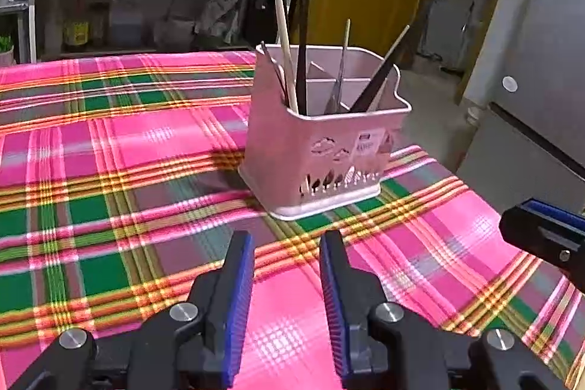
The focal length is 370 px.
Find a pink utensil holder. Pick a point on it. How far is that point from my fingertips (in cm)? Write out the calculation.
Where the fingertips would meet: pixel (289, 242), depth ≈ 13.1 cm
Pink utensil holder: pixel (302, 166), depth ≈ 32.5 cm
Forward = object depth − fingertip depth = 32.5 − 13.1 = 19.4 cm
Right of the fingertips ≈ 1.1 cm
Down from the fingertips ≈ -1.7 cm
Total distance = √(forward² + right² + down²) = √(19.4² + 1.1² + (-1.7)²) = 19.5 cm
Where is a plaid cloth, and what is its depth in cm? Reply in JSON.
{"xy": [32, 201], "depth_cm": 28.4}
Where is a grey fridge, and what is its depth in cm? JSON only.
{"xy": [545, 90], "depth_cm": 95.3}
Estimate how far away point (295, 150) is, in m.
0.315
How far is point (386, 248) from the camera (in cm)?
34.1
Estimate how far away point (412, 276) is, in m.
0.318
